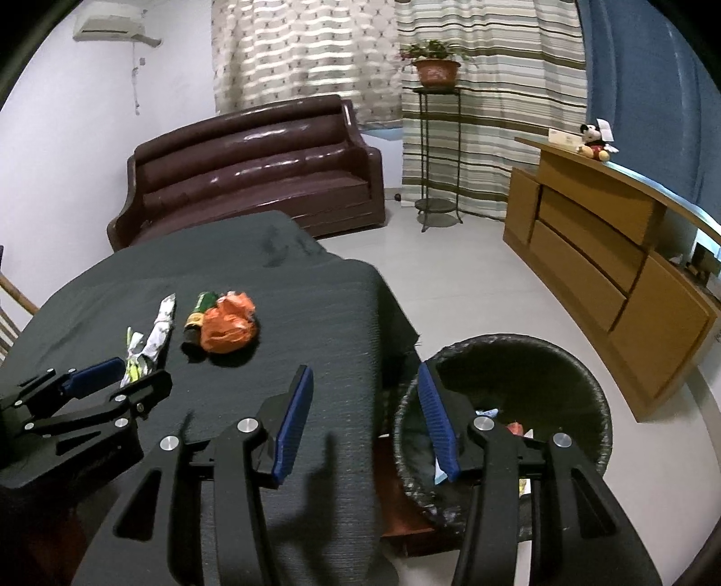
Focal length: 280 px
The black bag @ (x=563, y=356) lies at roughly 0.26 m from the camera.
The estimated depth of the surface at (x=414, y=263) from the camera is 1.41 m.
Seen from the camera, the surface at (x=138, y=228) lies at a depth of 1.38 m.
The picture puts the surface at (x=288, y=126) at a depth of 1.71 m.
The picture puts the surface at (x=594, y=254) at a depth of 0.77 m.
